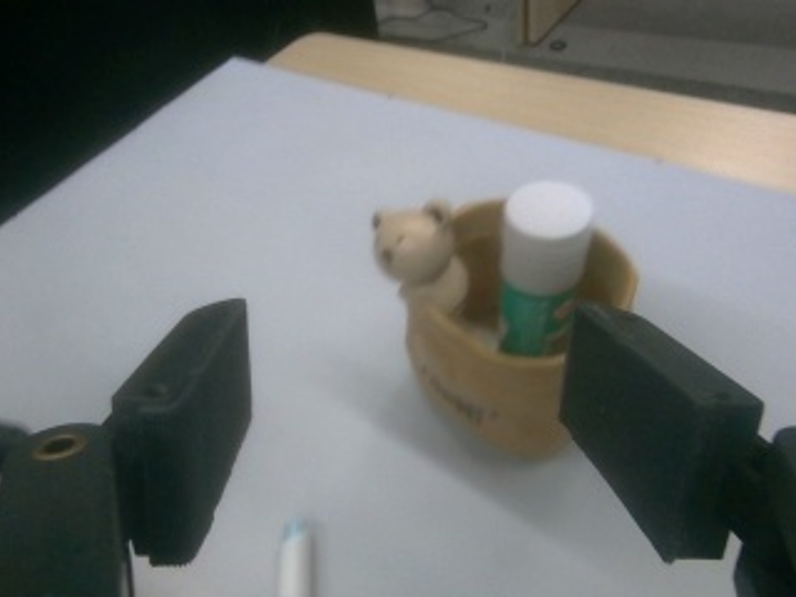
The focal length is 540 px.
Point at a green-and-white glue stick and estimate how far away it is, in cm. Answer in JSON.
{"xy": [546, 227], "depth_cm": 17.7}
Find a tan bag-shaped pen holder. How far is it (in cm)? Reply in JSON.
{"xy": [496, 389], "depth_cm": 18.2}
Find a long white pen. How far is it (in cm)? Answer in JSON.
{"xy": [297, 541], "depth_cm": 21.1}
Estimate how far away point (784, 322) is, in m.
0.23
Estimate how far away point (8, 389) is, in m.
0.31
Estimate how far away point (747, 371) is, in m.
0.23
